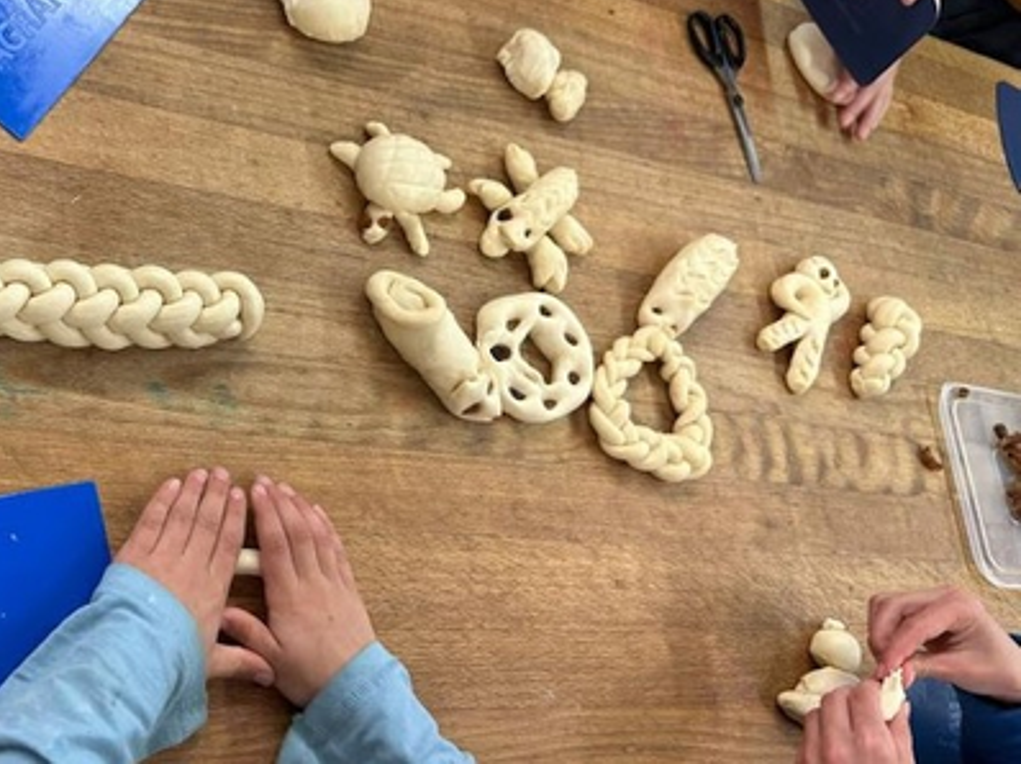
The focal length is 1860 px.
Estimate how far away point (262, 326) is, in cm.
124.3
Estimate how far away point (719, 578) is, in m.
1.36
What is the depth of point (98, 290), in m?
1.16
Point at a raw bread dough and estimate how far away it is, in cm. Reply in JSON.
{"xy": [65, 298], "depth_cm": 114.1}
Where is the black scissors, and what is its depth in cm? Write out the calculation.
Location: (727, 70)
Opposite edges: (704, 11), (760, 180)
Size in the image = sqrt((760 - 704)^2 + (180 - 11)^2) = 178 px
Real size: about 14.7 cm
Distance = focal length * real size / size in the image = 1860 * 14.7 / 178 = 153.6 cm
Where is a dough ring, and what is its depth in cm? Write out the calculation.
Location: (645, 439)
Opposite edges: (627, 337), (678, 480)
Size in the image = sqrt((678 - 627)^2 + (480 - 337)^2) = 152 px
Real size: about 11.1 cm
Distance = focal length * real size / size in the image = 1860 * 11.1 / 152 = 135.8 cm
